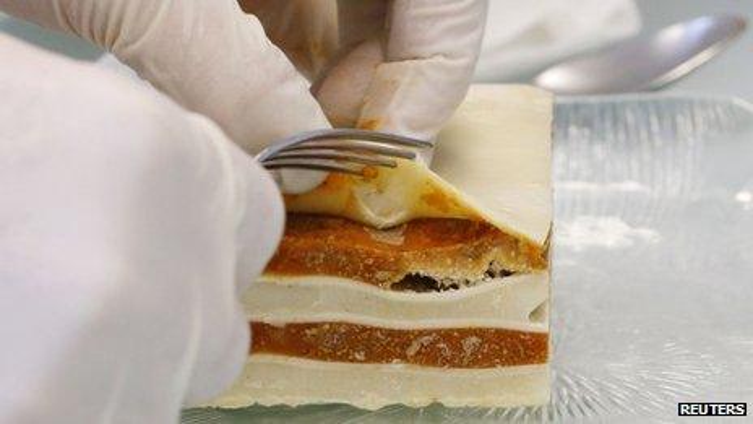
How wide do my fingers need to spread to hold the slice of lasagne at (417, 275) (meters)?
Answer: 0.075 m
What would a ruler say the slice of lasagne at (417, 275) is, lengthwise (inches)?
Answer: 4.3 in
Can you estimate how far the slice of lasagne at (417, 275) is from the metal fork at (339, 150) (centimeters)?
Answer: 3.9 cm
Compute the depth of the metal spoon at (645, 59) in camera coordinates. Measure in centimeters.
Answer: 68.7 cm
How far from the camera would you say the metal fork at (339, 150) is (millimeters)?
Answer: 469 mm
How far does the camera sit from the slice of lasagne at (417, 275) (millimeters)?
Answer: 483 mm
